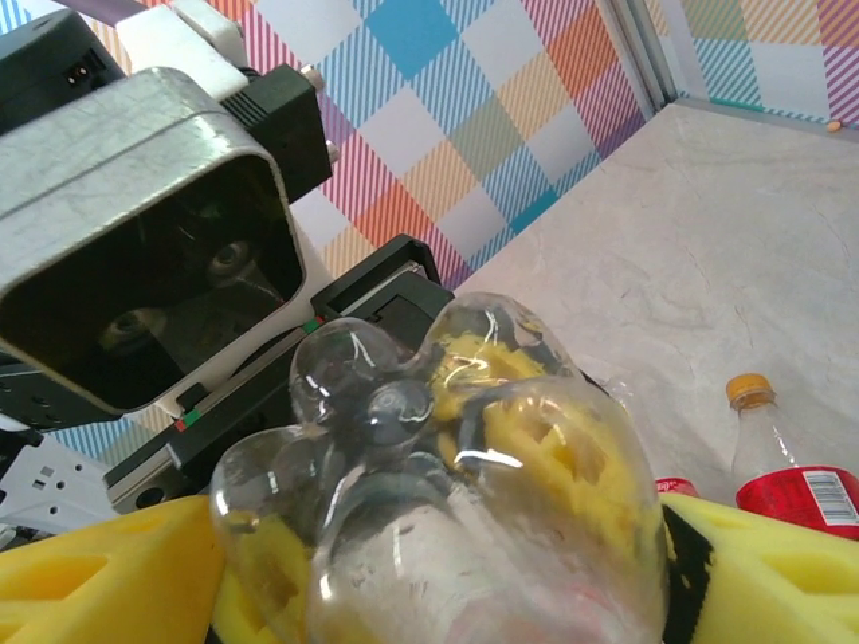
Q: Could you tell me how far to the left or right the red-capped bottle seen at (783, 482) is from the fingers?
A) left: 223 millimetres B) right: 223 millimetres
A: B
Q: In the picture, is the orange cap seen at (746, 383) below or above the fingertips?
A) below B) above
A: B
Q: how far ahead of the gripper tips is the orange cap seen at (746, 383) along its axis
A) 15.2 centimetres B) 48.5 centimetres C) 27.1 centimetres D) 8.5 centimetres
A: C
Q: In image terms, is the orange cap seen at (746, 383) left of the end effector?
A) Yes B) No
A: B
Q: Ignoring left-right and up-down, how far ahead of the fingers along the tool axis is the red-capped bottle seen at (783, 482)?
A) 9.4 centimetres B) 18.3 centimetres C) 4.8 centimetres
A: B
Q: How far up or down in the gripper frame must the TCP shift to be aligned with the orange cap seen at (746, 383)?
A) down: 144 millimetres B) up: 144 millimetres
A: A
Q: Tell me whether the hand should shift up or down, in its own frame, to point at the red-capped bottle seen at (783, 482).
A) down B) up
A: A
